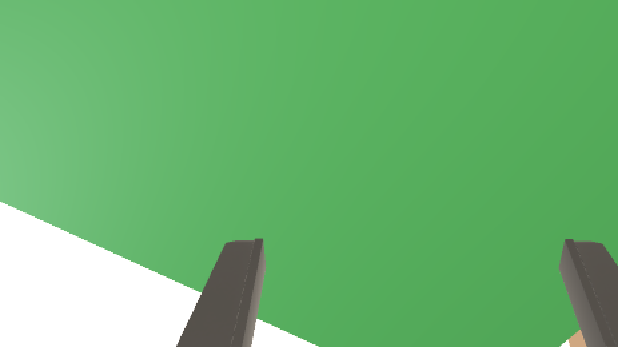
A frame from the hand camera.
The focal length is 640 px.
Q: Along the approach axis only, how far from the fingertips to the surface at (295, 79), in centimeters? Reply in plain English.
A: Estimated 29.8 cm.
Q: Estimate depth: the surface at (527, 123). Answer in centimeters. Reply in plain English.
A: It's about 47.5 cm away.
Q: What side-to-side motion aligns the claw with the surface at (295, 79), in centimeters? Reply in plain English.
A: My estimate is 6.1 cm to the left.
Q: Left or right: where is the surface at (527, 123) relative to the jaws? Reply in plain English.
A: For the surface at (527, 123), it's right.
